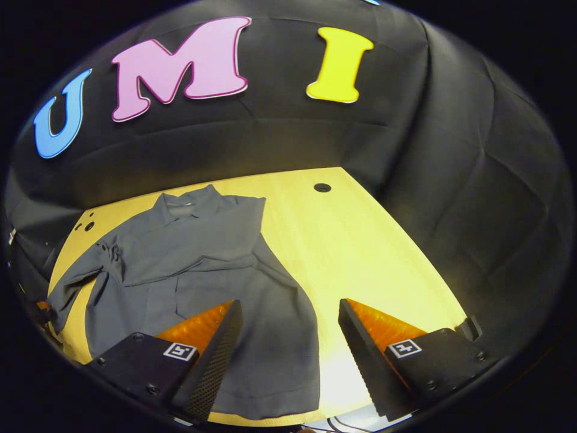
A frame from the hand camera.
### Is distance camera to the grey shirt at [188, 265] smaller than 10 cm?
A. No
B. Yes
A.

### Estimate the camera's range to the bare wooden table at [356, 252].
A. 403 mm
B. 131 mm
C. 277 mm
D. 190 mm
A.

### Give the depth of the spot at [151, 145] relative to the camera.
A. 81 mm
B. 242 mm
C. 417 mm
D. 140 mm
C.

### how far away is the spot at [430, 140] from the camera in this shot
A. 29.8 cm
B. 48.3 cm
B.

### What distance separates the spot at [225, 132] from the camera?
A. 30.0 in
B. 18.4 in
B.

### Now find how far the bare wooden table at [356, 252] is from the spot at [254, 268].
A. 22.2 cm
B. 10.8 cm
A.

